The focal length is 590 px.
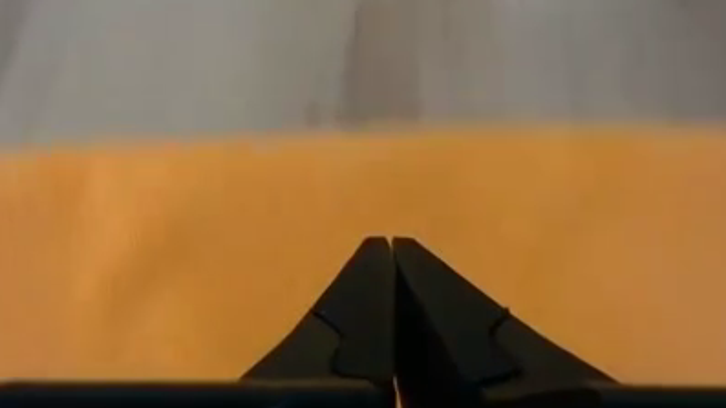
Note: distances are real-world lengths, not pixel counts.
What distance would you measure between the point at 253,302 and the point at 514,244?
0.221ft

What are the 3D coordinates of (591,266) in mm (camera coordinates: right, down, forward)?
(56, 15, 149)

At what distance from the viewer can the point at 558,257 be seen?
0.15m

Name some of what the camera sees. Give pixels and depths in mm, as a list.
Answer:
- cloth [123, 257]: 154 mm

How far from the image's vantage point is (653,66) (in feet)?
0.55

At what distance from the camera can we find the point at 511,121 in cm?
16.4

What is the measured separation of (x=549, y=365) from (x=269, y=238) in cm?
10.1

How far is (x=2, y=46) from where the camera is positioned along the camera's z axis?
7.17 inches

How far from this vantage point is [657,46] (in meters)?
0.17

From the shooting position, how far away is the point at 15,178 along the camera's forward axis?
0.537 feet

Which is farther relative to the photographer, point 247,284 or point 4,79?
point 4,79

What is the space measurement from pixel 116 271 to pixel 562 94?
0.426 feet

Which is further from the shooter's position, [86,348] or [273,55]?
[273,55]

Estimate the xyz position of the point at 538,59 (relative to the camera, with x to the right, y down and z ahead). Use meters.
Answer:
(0.051, -0.042, 0.170)

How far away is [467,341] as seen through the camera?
0.227 ft

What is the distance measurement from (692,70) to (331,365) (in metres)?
0.15

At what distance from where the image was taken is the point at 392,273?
90 mm
